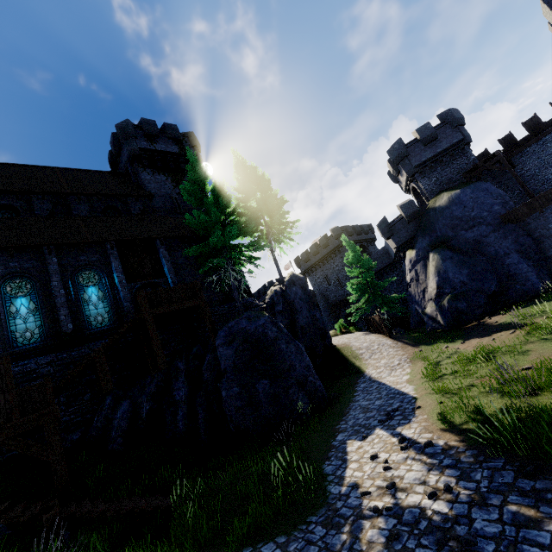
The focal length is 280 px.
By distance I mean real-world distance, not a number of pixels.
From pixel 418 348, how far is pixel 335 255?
28813 millimetres

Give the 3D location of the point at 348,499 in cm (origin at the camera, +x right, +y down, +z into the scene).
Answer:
(170, 521, 643)

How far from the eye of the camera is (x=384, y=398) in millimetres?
12242

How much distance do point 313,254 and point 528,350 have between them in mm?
38120

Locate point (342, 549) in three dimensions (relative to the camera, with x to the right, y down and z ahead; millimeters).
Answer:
(1229, 5035, 5074)

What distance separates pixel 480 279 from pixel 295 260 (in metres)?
33.6

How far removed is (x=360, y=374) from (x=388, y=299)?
12.9 m

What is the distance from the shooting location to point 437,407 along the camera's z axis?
903 centimetres

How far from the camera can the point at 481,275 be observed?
1978 centimetres

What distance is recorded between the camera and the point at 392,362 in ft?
54.9

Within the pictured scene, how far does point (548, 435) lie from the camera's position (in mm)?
5480

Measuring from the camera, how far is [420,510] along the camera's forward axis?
5199 millimetres

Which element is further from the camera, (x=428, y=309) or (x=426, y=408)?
(x=428, y=309)

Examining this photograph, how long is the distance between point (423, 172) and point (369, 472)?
2792cm

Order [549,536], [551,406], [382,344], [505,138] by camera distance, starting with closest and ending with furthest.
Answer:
[549,536] < [551,406] < [382,344] < [505,138]

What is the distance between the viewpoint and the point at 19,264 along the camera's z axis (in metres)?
14.4

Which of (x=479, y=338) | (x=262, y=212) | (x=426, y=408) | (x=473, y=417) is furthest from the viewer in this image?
(x=262, y=212)

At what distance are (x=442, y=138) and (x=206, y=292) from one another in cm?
2616

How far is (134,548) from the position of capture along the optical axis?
694 centimetres

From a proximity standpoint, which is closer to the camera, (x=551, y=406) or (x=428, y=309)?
(x=551, y=406)

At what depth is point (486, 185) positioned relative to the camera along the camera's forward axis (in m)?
22.4

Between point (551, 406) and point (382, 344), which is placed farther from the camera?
point (382, 344)

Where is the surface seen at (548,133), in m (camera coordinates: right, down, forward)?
(22.43, -11.77, 22.75)
